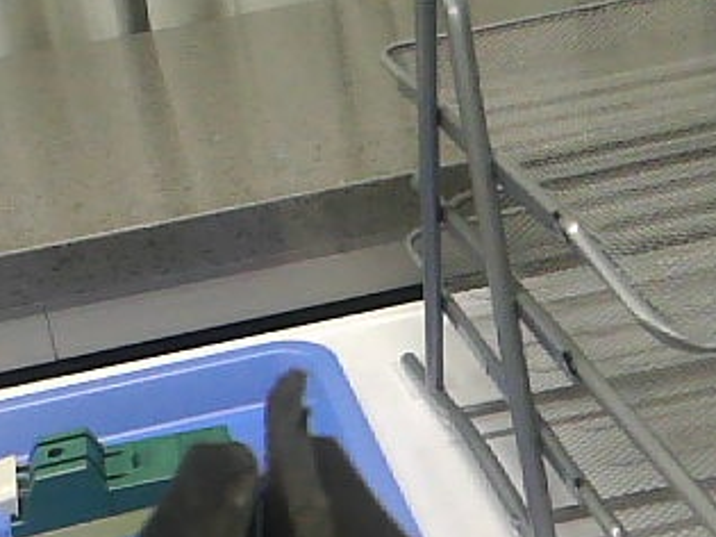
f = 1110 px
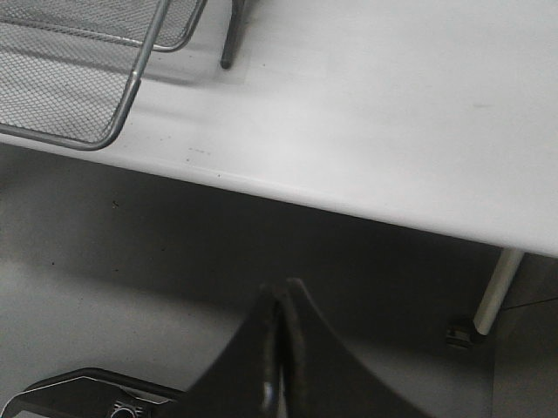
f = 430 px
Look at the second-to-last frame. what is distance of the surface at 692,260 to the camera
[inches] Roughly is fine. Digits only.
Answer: 18
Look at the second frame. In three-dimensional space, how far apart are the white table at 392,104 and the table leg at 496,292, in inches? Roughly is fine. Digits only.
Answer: 26
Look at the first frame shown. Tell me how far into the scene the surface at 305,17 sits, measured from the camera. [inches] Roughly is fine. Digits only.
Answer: 48
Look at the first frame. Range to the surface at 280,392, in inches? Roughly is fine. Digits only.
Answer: 7
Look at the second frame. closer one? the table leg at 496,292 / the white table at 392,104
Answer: white table
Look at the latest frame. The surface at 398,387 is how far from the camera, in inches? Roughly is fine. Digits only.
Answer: 40
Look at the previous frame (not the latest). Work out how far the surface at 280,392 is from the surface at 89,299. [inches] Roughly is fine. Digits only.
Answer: 23
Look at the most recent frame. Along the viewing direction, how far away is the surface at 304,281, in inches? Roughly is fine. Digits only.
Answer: 44
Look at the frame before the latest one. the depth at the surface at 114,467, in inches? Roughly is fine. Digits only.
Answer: 22
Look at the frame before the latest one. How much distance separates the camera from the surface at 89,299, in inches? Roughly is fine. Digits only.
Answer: 29
